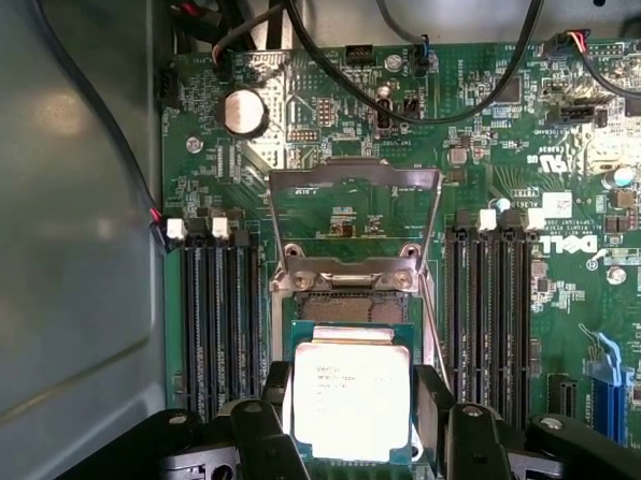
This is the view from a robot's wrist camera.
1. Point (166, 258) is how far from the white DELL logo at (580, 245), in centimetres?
19.4
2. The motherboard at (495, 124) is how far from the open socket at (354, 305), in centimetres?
10.6
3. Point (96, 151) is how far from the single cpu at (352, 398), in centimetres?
12.8
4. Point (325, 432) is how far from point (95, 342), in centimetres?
8.9
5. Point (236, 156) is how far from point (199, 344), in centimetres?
9.2
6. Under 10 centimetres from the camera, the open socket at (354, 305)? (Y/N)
N
